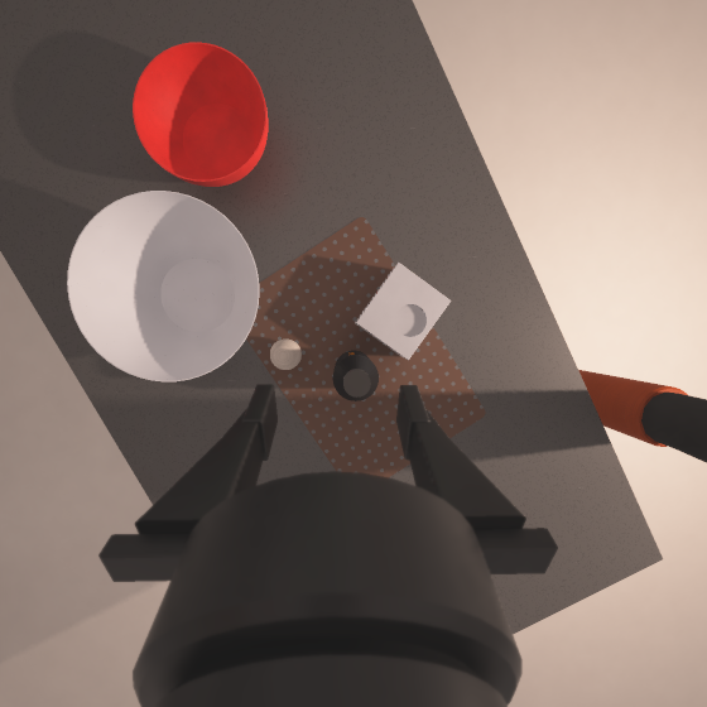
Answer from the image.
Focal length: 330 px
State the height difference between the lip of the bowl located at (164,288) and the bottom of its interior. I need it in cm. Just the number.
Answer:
9
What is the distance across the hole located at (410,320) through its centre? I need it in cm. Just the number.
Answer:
4
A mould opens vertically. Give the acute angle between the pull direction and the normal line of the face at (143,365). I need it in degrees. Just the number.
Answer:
62
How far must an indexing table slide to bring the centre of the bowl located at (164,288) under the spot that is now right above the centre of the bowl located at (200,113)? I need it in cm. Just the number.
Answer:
21
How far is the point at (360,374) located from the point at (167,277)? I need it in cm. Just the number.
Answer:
31
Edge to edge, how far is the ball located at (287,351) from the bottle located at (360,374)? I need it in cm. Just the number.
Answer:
5
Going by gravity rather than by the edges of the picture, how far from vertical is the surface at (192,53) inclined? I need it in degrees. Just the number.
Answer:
8
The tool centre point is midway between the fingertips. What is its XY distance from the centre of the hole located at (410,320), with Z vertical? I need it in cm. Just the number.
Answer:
10
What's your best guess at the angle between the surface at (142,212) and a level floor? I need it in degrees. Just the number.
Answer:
60
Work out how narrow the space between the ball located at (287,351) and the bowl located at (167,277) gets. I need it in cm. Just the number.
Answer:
5
